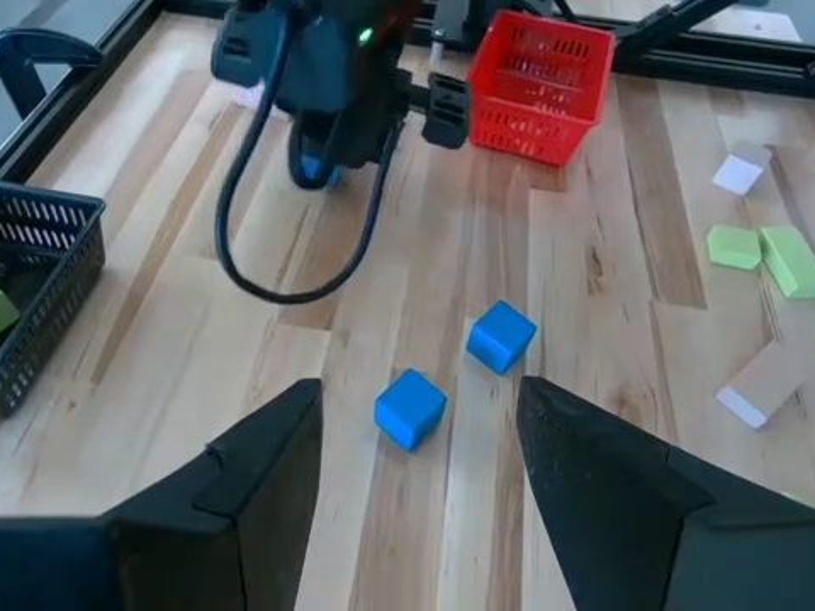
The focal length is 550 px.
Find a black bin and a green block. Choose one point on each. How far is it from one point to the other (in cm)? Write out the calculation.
Black bin: pixel (12, 229), depth ≈ 39.5 cm
Green block: pixel (805, 282), depth ≈ 40.2 cm
Difference in the image plane ≈ 58.2 cm
Depth difference = 40.2 - 39.5 = 0.7 cm
Total distance = √(difference in the image plane² + depth difference²) = √(58.2² + 0.7²) = 58.2 cm
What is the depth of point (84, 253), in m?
0.36
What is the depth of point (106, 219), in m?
0.43
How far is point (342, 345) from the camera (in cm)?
37.0
